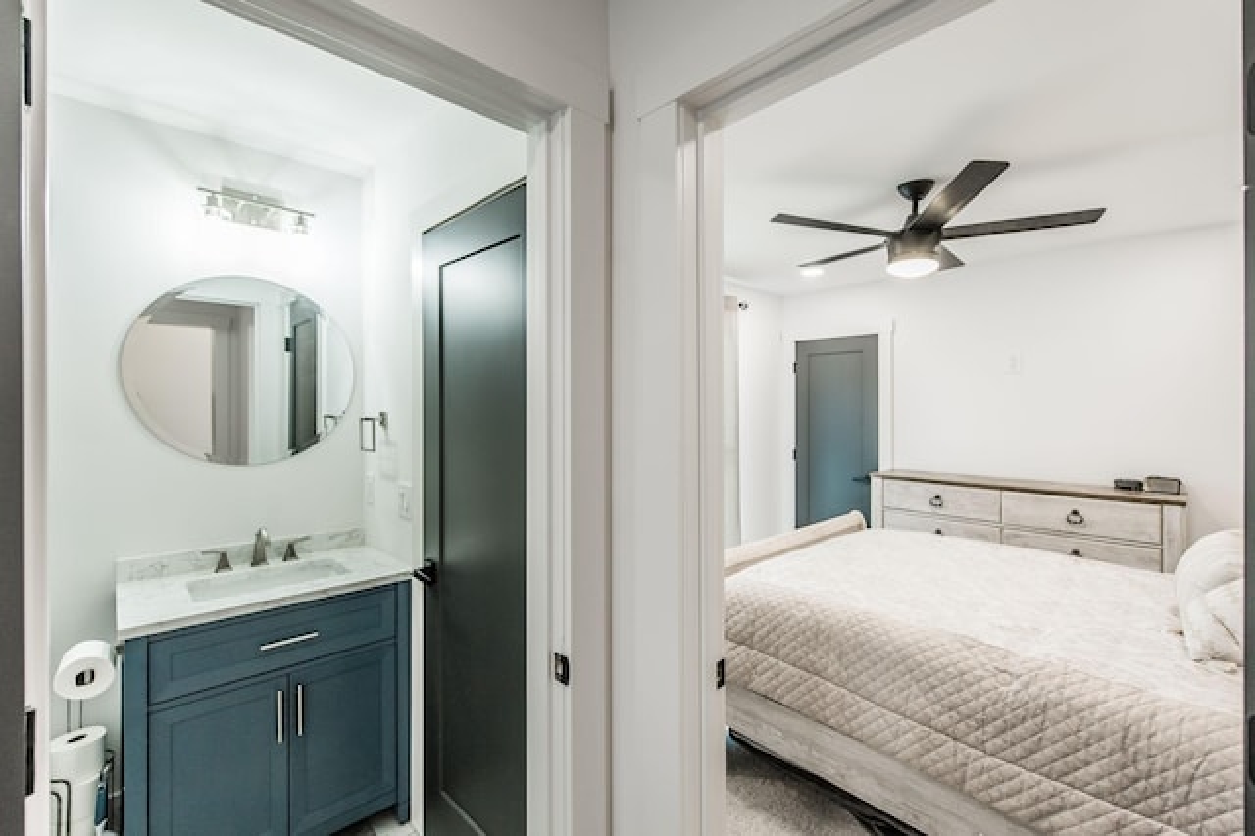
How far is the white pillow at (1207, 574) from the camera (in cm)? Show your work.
Edges: (1240, 529), (1179, 611)
True size ~ 31.7 cm
Size in pixels = sqrt((1240 - 1179)**2 + (611 - 529)**2) = 102 px
Focal length ~ 570 px
Depth = focal length * true size / size in pixels = 570 * 31.7 / 102 = 177.1 cm
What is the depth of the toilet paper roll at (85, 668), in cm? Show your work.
Edges: (53, 674), (115, 674)
True size ~ 16.5 cm
Size in pixels = 115 - 53 = 62 px
Depth = focal length * true size / size in pixels = 570 * 16.5 / 62 = 151.7 cm
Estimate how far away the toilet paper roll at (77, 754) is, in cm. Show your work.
Edges: (81, 728), (80, 783)
True size ~ 16.4 cm
Size in pixels = sqrt((81 - 80)**2 + (783 - 728)**2) = 55 px
Depth = focal length * true size / size in pixels = 570 * 16.4 / 55 = 170.0 cm
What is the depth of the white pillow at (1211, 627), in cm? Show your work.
Edges: (1237, 578), (1237, 666)
True size ~ 24.4 cm
Size in pixels = 666 - 578 = 88 px
Depth = focal length * true size / size in pixels = 570 * 24.4 / 88 = 158.0 cm
